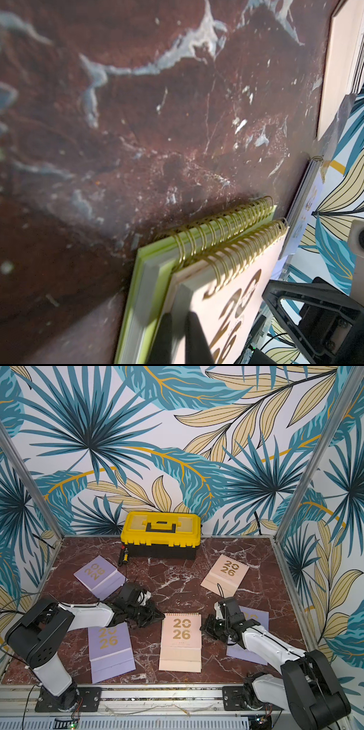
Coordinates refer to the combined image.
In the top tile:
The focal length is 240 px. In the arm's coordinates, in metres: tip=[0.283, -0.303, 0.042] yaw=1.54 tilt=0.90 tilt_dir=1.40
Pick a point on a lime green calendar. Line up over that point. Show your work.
Lime green calendar: pixel (130, 318)
Spot straight below the gripper: (179, 322)
Error right in the picture ≈ -0.009 m
Error up in the picture ≈ -0.004 m
Picture right, in the arm's axes = (cos(yaw), sin(yaw)) = (cos(1.54), sin(1.54)) = (0.031, 1.000)
Picture up, in the arm's axes = (-sin(yaw), cos(yaw)) = (-1.000, 0.031)
Move = error right * picture right + error up * picture up = -0.009 * (0.031, 1.000) + (-0.004) * (-1.000, 0.031) = (0.004, -0.009) m
Goal = tip + move = (0.283, -0.303) + (0.004, -0.009) = (0.287, -0.312) m
Length of the move = sqrt(0.004^2 + (-0.009)^2) = 0.010 m
Lined up before moving (within 0.02 m)? 0.010 < 0.02, so yes
